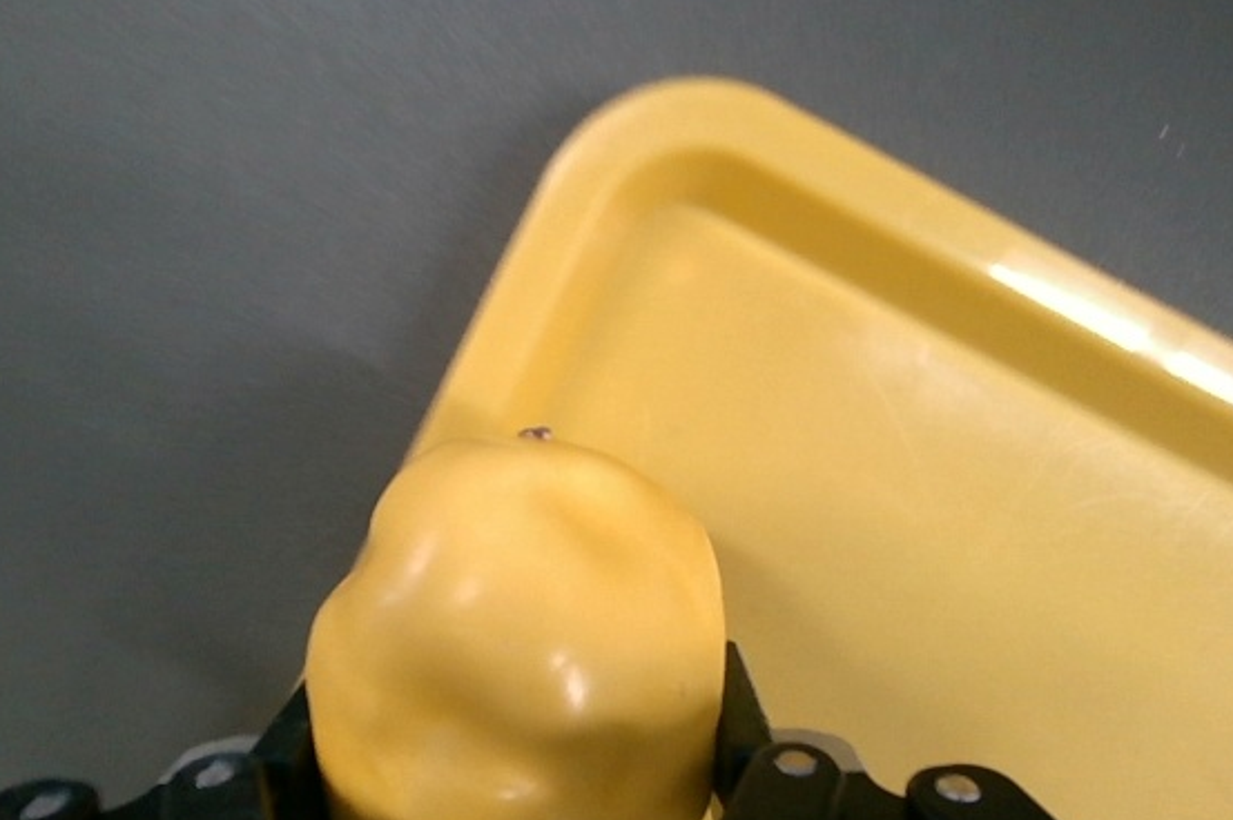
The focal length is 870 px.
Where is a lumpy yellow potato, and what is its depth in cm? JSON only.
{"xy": [520, 687], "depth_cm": 11.6}
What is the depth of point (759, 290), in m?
0.218
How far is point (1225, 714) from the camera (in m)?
0.234
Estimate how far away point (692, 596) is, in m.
0.134
